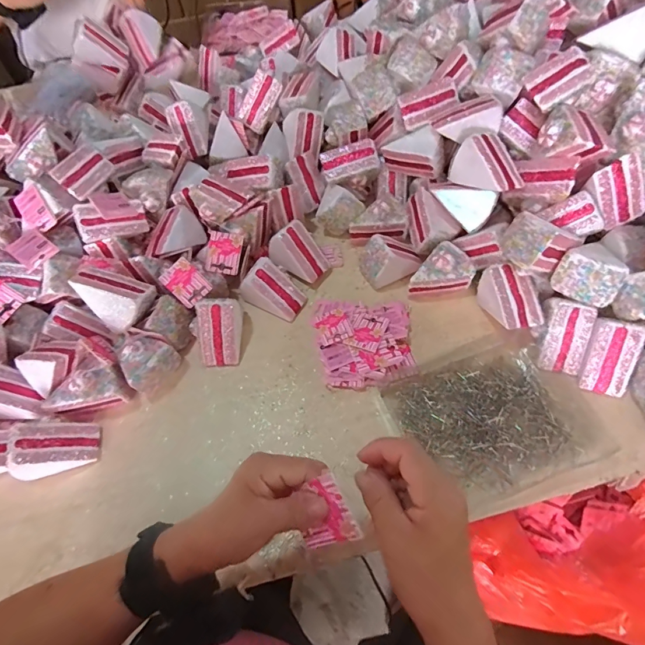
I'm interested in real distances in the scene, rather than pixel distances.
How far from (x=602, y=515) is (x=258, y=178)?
709 millimetres

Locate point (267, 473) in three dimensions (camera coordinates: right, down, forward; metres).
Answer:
(-0.041, 0.112, 0.290)

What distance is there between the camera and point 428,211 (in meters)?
0.583

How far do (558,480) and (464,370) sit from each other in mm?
160

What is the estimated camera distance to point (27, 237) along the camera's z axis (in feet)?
1.852

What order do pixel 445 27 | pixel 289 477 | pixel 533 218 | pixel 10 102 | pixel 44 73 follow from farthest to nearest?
pixel 44 73 > pixel 10 102 > pixel 445 27 > pixel 533 218 > pixel 289 477

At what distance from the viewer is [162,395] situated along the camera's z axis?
0.540 metres

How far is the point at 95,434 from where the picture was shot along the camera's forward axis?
51.1 cm

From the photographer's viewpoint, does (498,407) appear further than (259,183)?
No

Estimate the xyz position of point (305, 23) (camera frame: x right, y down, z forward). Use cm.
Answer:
(-3.9, -70.8, 92.3)

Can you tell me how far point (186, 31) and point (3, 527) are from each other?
1.692 m

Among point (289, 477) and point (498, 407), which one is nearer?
point (289, 477)

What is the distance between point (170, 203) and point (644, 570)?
84.2 centimetres

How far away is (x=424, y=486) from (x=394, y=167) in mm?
539

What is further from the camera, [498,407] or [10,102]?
[10,102]

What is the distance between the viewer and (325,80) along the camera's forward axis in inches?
29.57

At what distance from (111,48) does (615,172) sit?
915 millimetres

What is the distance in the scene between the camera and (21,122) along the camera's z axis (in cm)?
64.0

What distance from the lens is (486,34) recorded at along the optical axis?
59.0cm

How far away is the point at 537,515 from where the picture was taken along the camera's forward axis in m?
0.577

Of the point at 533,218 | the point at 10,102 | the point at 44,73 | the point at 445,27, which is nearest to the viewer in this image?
the point at 533,218

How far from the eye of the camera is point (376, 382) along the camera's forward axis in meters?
0.507

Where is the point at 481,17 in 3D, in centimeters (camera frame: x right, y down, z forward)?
(26.7, -51.2, 65.4)
